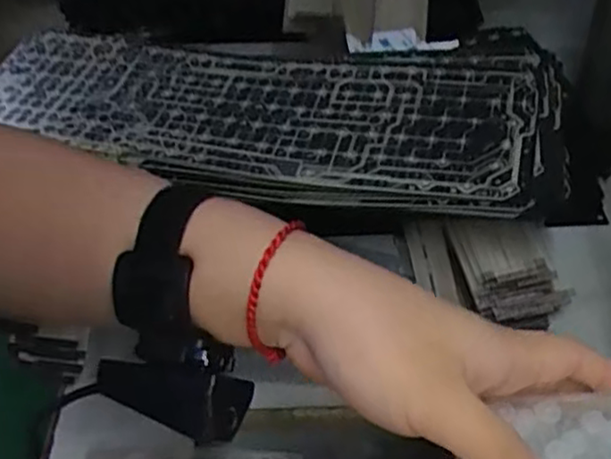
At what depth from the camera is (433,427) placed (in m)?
0.268

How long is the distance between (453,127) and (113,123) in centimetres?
21.8

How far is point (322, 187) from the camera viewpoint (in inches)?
17.04

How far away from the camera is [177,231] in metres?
0.316

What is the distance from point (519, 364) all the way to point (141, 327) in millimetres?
167

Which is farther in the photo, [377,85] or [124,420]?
[377,85]

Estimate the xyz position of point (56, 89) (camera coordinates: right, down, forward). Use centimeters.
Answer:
(-17.0, -9.6, 50.0)

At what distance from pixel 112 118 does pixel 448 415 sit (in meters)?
0.312

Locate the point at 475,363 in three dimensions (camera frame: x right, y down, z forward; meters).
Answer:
(0.068, 0.054, 0.284)

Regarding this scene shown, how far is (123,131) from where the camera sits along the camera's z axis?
1.522 feet

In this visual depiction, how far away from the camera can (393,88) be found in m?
0.481

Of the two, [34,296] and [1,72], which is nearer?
[34,296]

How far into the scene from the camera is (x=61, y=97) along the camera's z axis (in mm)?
493

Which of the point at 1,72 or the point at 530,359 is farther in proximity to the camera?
the point at 1,72

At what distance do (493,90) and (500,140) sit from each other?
0.046 meters

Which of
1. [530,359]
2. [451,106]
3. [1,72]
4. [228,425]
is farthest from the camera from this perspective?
[1,72]

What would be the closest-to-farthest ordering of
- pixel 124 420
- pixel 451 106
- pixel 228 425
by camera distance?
pixel 228 425, pixel 124 420, pixel 451 106

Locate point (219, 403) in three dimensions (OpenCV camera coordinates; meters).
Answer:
(-0.038, 0.078, 0.323)

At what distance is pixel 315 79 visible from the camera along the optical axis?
499 millimetres

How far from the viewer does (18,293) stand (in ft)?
1.181

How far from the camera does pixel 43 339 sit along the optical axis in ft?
1.357

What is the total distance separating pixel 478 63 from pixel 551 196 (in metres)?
0.128

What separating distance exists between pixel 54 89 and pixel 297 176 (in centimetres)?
18.8
